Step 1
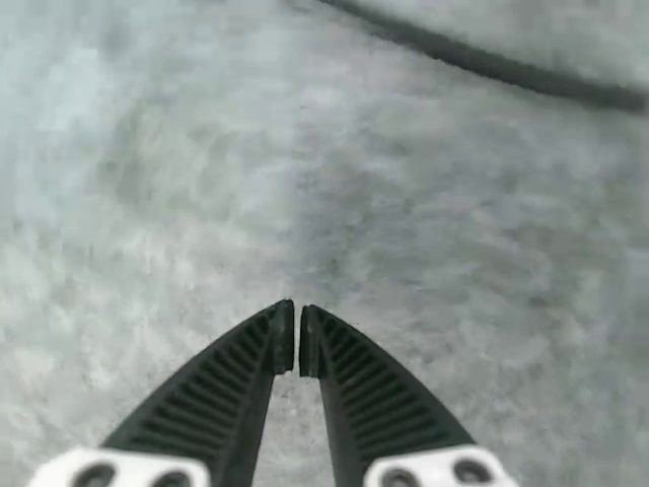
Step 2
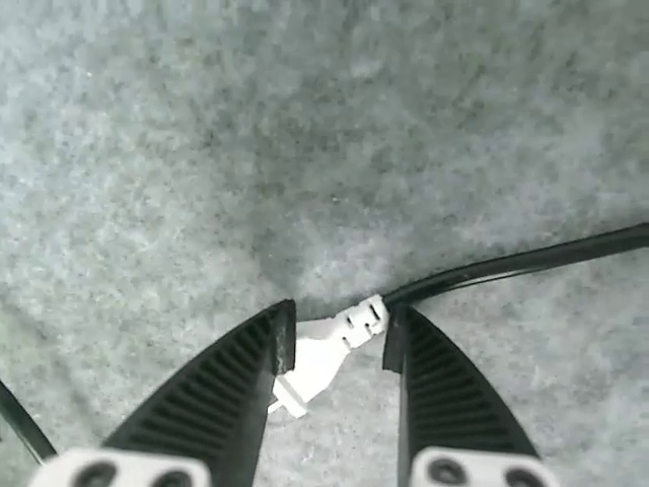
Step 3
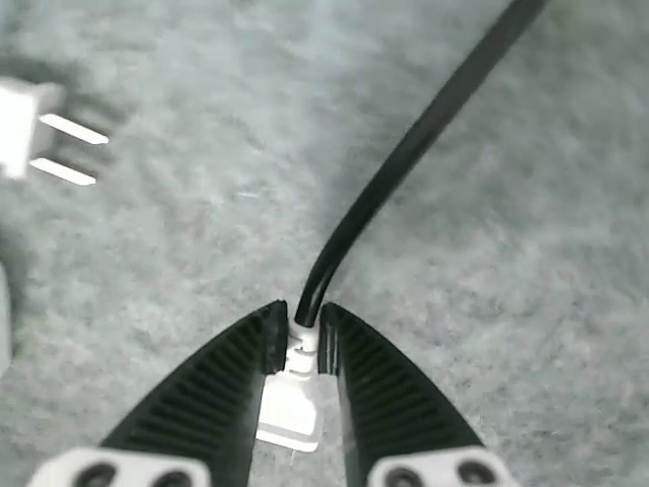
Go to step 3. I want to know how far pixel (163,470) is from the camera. Pixel (163,470) sits about 72 mm away.
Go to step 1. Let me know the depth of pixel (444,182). Somewhere near 126 mm.
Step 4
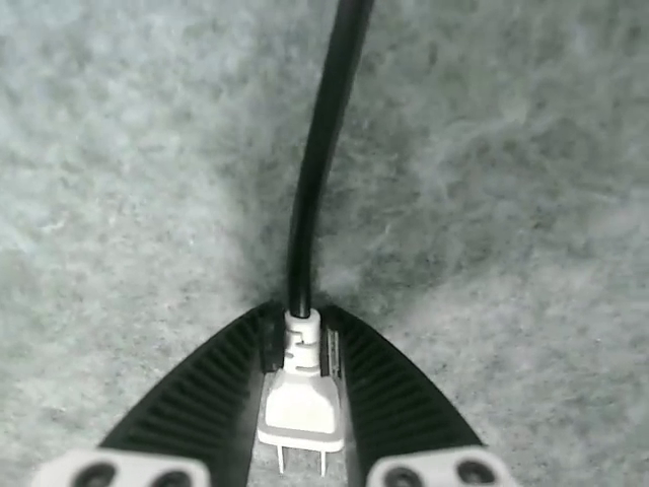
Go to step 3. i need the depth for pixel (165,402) I'd estimate 88 mm.
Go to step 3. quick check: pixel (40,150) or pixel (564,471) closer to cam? That would be pixel (40,150).
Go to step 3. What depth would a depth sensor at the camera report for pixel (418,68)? Looks like 116 mm.
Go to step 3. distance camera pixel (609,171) It's about 128 mm away.
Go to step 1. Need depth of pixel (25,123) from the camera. 124 mm from the camera.
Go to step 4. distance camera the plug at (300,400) Around 121 mm.
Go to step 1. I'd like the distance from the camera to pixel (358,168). Pixel (358,168) sits about 126 mm away.
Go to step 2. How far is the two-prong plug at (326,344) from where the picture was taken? About 122 mm.
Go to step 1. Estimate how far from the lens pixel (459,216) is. Around 128 mm.
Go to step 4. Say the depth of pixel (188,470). About 72 mm from the camera.
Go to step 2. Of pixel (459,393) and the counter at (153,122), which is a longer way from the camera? That would be the counter at (153,122).
